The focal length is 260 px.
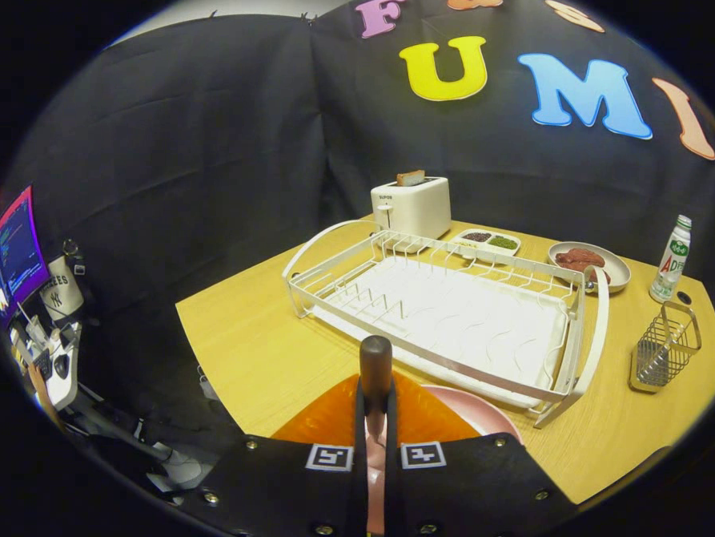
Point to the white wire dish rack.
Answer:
(450, 310)

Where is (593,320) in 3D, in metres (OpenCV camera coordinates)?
(0.371, 0.095, 0.282)

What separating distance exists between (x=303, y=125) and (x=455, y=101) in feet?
2.09

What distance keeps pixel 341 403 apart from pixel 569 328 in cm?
36.0

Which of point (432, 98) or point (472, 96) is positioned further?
point (432, 98)

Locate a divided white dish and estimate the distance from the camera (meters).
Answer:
(488, 242), 0.604 meters

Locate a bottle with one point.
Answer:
[672, 260]

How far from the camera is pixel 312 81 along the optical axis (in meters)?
0.88

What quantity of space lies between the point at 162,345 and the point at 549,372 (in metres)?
1.18

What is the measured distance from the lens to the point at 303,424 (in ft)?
0.28

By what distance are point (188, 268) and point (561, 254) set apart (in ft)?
3.79

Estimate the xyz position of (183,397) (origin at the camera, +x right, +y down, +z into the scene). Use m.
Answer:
(-0.610, 0.498, 0.644)

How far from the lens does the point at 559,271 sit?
307 millimetres

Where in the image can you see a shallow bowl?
(616, 272)

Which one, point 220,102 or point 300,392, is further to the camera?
point 220,102

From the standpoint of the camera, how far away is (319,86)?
931mm

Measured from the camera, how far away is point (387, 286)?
1.544 ft

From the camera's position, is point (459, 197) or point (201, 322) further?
point (459, 197)

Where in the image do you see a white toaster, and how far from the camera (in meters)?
[411,206], 0.538 meters

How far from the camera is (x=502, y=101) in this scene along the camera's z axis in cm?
52.4

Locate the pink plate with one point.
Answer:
(474, 414)

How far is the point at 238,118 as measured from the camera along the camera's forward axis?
76.2cm

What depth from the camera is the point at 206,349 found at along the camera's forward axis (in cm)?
35.5
